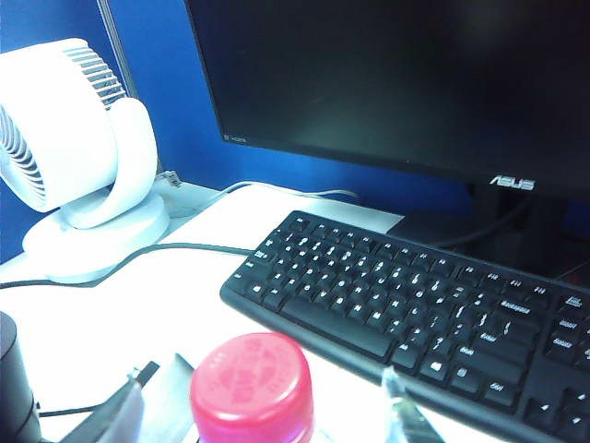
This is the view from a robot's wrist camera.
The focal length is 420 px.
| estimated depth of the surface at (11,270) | 64.4cm |
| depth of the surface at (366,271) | 41.7cm |
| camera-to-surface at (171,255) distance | 53.5cm |
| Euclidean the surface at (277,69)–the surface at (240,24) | 5.1cm |
